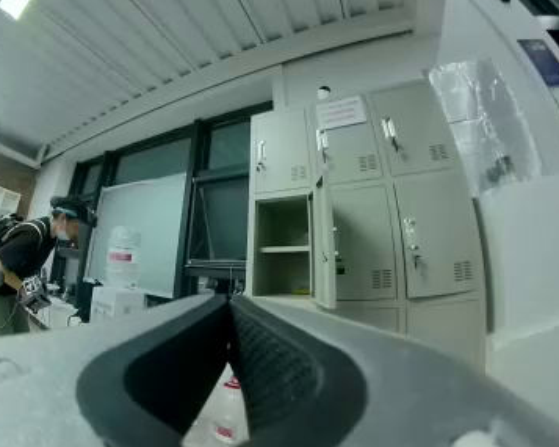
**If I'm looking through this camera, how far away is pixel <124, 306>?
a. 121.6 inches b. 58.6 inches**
b

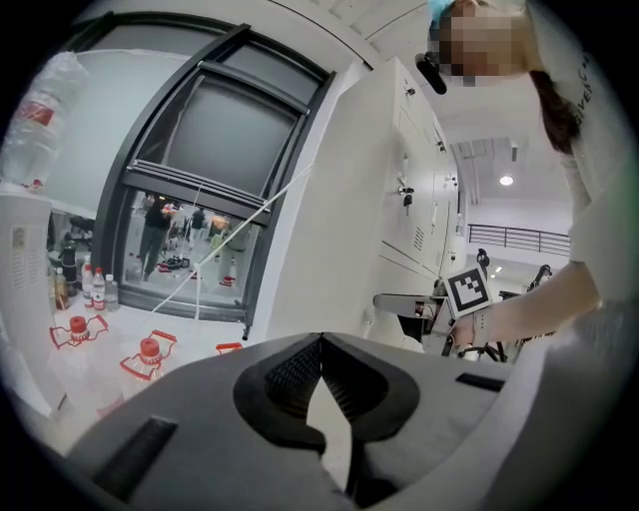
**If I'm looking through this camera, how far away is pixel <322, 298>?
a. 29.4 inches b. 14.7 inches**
b

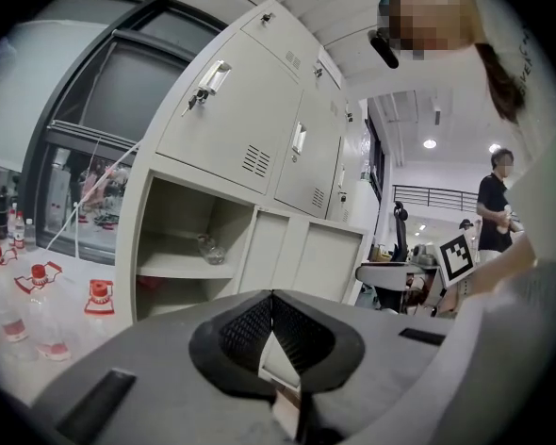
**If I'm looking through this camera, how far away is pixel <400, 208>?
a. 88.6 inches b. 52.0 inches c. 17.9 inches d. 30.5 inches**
b

